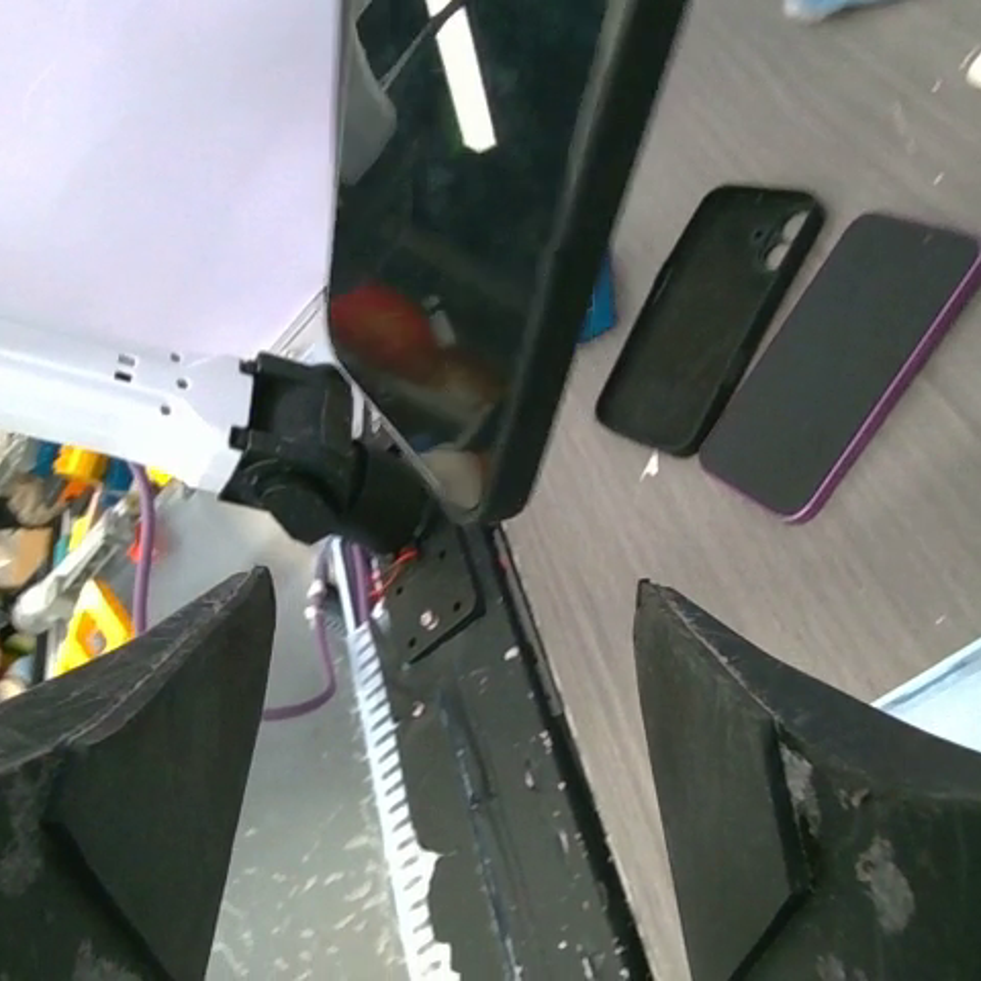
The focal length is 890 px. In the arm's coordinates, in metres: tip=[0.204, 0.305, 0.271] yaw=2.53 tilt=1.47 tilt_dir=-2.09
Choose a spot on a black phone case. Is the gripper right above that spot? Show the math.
Black phone case: at (706, 317)
Spot straight below the gripper: (955, 824)
Error right in the picture ≈ -0.051 m
Error up in the picture ≈ 0.263 m
Picture right, in the arm's axes = (cos(yaw), sin(yaw)) = (cos(2.53), sin(2.53)) = (-0.819, 0.574)
Picture up, in the arm's axes = (-sin(yaw), cos(yaw)) = (-0.574, -0.819)
Move = error right × picture right + error up × picture up = -0.051 × (-0.819, 0.574) + 0.263 × (-0.574, -0.819) = (-0.109, -0.245) m
Goal = tip + move = (0.204, 0.305) + (-0.109, -0.245) = (0.095, 0.060) m
Distance to move = √((-0.109)² + (-0.245)²) = 0.268 m
Lined up (within 0.02 m)? 0.268 ≥ 0.02, so no
